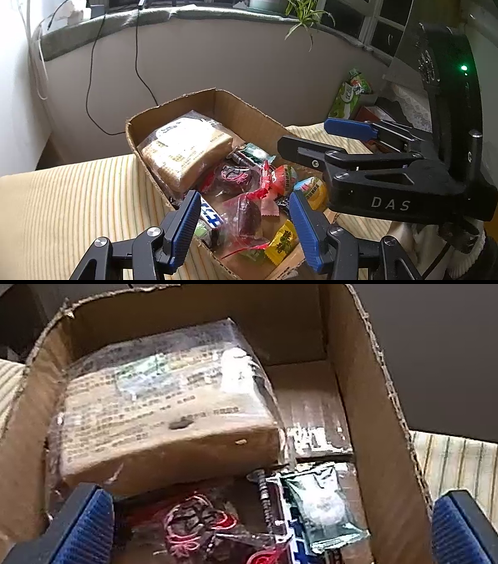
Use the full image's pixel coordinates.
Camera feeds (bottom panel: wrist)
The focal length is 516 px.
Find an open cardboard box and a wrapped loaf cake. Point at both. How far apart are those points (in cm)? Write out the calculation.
Open cardboard box: pixel (387, 409), depth: about 21.3 cm
Wrapped loaf cake: pixel (165, 418), depth: about 23.2 cm
Difference in the image plane: about 9.7 cm
Depth difference = 23.2 - 21.3 = 1.9 cm
Straight-line distance = sqrt(difference in the image plane^2 + depth difference^2) = sqrt(9.7^2 + 1.9^2) = 9.9 cm
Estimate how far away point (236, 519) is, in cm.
20.9
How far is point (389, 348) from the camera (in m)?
0.614
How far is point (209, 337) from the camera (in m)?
0.268
